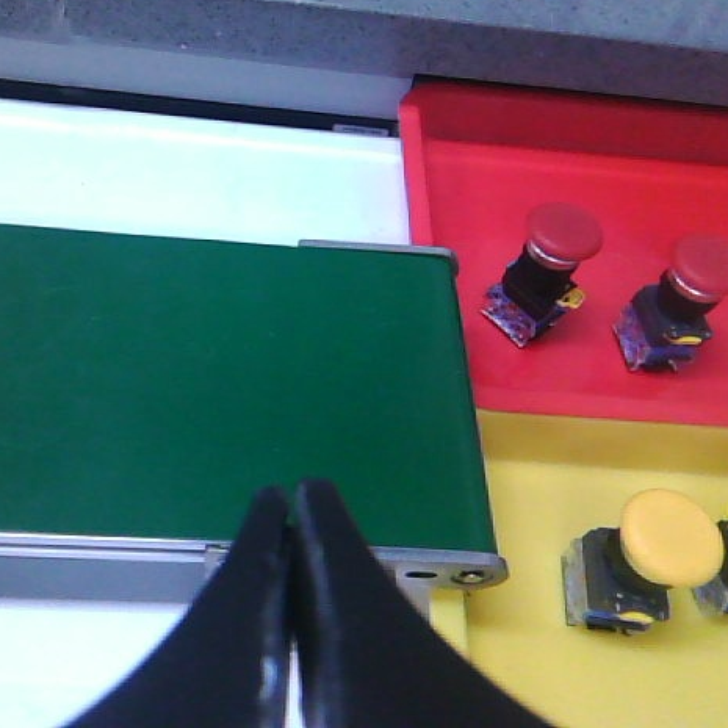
(1) i need the depth for the yellow tray at pixel (564, 473)
Roughly is fine.
Solution: Approx. 39 centimeters.
(2) I need to know which of the red button at pixel (564, 230) and the yellow button at pixel (672, 540) is farther from the camera.
Solution: The red button.
(3) Hey, how wide's the red button at pixel (564, 230)? Roughly is fine.
Solution: Approx. 4 centimeters.
(4) How long would a straight line from the yellow tray at pixel (564, 473) to the red tray at pixel (664, 172) be? Roughly is fine.
Solution: Approx. 26 centimeters.
